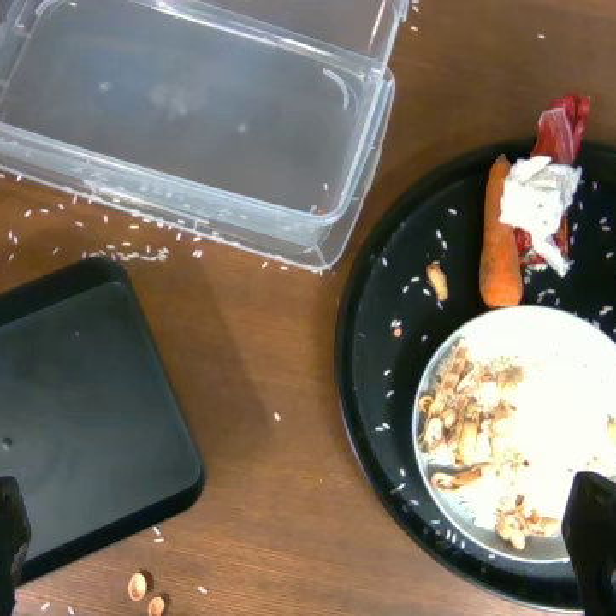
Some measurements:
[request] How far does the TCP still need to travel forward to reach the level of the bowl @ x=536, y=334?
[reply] Moving straight along its axis, the tool tip reaches the level of the bowl @ x=536, y=334 after 0.308 m.
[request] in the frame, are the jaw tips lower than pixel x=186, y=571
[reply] No.
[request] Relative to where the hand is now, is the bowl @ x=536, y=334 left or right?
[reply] The bowl @ x=536, y=334 is positioned to the gripper's right.
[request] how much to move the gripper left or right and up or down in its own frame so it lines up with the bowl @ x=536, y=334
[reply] To center the bowl @ x=536, y=334 on the tool axis, the gripper moves 0.183 m right and 0.135 m down.
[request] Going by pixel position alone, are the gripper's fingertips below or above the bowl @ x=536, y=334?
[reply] The gripper's fingertips appear below the bowl @ x=536, y=334 in the photo.
